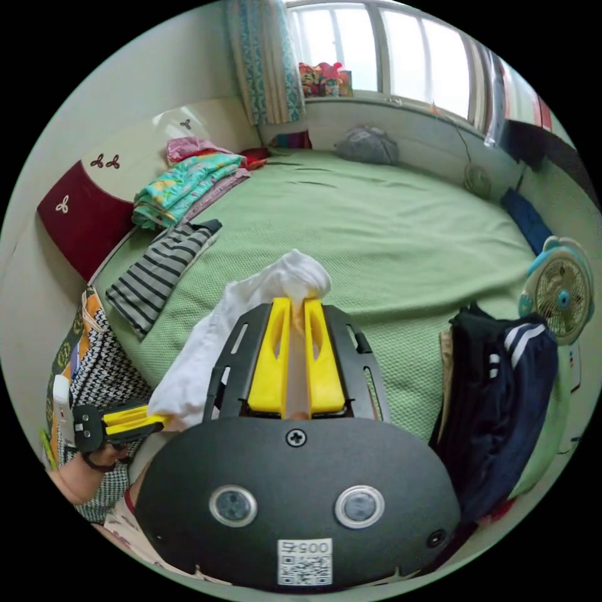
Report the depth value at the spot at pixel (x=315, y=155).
Somewhere near 97.5 cm.
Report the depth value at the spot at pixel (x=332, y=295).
Somewhere near 35.4 cm.
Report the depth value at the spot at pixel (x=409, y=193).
Somewhere near 61.7 cm.
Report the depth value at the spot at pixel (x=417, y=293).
Somewhere near 33.5 cm.
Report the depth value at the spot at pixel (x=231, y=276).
Somewhere near 40.6 cm.
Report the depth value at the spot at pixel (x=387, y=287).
Somewhere near 35.4 cm.
